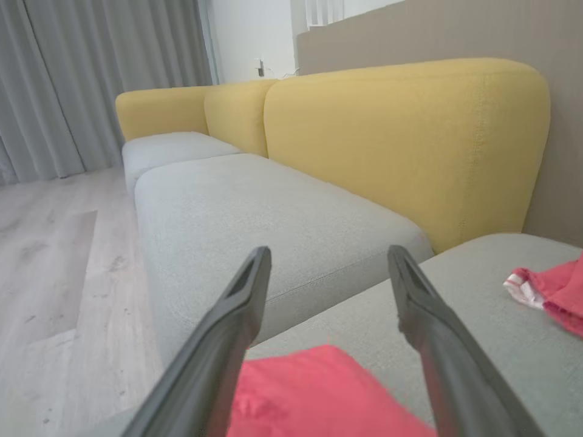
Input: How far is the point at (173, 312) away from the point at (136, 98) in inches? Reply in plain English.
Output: The distance from the point at (173, 312) to the point at (136, 98) is 91.5 inches.
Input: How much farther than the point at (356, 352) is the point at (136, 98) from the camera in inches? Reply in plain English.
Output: How much farther the point at (136, 98) is than the point at (356, 352) from the camera: 79.9 inches.
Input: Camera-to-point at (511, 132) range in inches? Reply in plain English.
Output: The depth of the point at (511, 132) is 22.1 inches.
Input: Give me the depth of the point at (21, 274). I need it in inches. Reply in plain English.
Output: The distance between the lens and the point at (21, 274) is 51.5 inches.
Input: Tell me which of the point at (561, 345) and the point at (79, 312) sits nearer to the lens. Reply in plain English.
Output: From the camera's viewpoint, the closer of the point at (561, 345) and the point at (79, 312) is the point at (561, 345).
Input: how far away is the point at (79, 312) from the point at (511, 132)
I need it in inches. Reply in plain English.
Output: Measured in 3D, the distance from the point at (511, 132) to the point at (79, 312) is 52.8 inches.
